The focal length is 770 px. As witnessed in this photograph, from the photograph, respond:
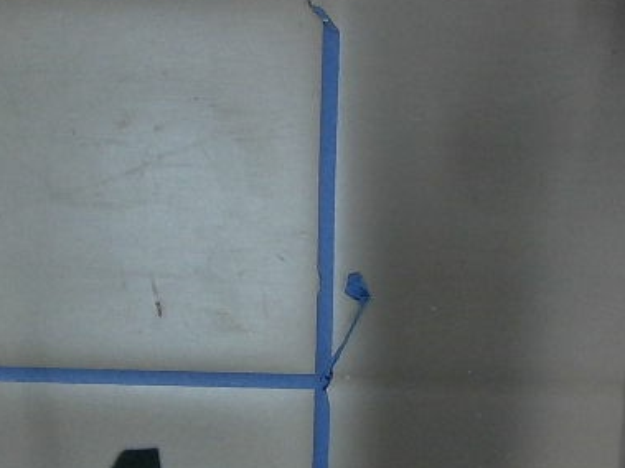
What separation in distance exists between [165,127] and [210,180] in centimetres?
3.9

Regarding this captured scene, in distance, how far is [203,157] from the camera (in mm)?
446

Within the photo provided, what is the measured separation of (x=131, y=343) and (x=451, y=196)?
0.691 feet

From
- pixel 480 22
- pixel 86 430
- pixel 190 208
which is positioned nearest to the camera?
pixel 480 22

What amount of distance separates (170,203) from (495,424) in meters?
0.237

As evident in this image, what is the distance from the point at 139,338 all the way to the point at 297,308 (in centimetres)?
9.8

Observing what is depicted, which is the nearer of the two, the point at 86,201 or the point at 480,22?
the point at 480,22

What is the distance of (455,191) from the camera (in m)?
0.440

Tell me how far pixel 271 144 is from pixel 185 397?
0.540 feet

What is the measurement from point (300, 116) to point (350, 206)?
0.195 feet

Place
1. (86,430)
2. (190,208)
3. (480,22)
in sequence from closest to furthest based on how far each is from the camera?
1. (480,22)
2. (190,208)
3. (86,430)

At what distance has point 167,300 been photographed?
0.467 meters

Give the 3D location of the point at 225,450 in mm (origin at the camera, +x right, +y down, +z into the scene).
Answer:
(-53, 133, 488)

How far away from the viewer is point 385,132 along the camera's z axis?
0.435 metres

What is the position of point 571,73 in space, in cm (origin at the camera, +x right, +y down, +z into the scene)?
(14.5, -9.0, 42.0)

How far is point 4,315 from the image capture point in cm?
47.7

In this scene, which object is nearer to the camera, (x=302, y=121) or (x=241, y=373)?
(x=302, y=121)

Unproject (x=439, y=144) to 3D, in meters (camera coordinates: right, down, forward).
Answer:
(0.072, -0.051, 0.435)

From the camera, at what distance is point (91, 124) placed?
17.57 inches

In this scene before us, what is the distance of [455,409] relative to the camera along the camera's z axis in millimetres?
473

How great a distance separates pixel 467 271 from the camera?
451 millimetres

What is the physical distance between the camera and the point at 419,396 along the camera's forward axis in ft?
1.549

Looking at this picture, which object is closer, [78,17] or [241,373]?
[78,17]
